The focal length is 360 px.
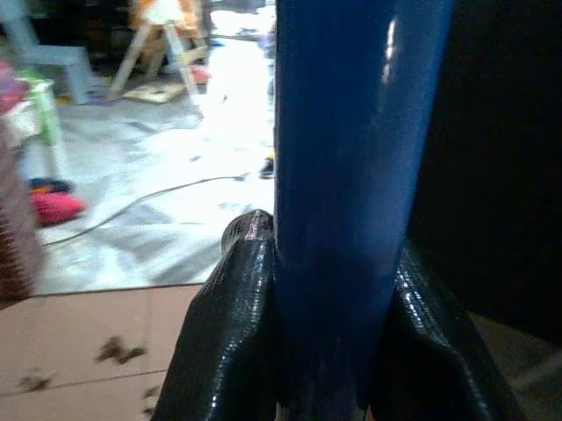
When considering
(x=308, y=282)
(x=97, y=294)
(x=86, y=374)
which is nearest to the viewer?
(x=308, y=282)

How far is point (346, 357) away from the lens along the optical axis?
0.202ft

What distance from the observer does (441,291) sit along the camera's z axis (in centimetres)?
6.2

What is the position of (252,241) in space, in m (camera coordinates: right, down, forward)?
(-0.006, 0.007, 0.070)

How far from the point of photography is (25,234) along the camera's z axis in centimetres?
98.2

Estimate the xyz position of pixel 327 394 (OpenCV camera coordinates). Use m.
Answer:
(0.008, 0.035, 0.065)

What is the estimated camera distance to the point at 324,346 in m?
0.060

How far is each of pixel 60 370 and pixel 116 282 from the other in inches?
10.80

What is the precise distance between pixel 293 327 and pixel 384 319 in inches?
0.61

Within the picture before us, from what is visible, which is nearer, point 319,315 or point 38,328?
point 319,315

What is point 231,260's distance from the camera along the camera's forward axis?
6.6 cm

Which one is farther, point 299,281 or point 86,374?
point 86,374

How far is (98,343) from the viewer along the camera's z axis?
92.2 centimetres

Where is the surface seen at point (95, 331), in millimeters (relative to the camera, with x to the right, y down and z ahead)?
(-495, 337, 945)

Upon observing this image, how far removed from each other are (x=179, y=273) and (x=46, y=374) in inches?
16.59

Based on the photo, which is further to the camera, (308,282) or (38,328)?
(38,328)

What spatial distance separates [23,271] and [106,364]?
0.346 meters

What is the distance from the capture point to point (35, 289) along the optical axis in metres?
1.016

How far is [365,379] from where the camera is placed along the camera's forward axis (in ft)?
0.215

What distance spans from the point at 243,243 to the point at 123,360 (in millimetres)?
997

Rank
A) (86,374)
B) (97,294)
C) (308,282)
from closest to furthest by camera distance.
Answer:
(308,282)
(86,374)
(97,294)

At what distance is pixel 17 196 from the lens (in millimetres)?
935

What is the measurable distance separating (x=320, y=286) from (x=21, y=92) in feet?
4.535
